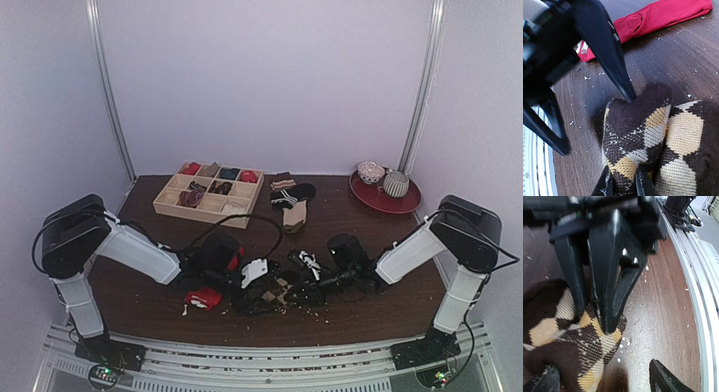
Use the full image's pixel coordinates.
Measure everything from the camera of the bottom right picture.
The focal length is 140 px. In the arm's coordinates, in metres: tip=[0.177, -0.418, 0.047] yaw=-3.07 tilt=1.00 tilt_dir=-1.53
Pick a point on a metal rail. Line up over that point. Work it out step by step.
Metal rail: at (709, 318)
Going straight down, the gripper lands at: (604, 367)
Offset right in the image ≈ 0.153 m
Offset up in the image ≈ 0.053 m
Image right, in the arm's axes = (cos(yaw), sin(yaw)) = (cos(-3.07), sin(-3.07)) = (-0.997, -0.072)
Image up, in the arm's axes = (-sin(yaw), cos(yaw)) = (0.072, -0.997)
Move = offset right × image right + offset up × image up = 0.153 × (-0.997, -0.072) + 0.053 × (0.072, -0.997) = (-0.149, -0.064) m
New position = tip + move = (0.177, -0.418) + (-0.149, -0.064) = (0.028, -0.482) m
Distance to move = √((-0.149)² + (-0.064)²) = 0.162 m
Already lined up (within 0.02 m)? 0.162 ≥ 0.02, so no
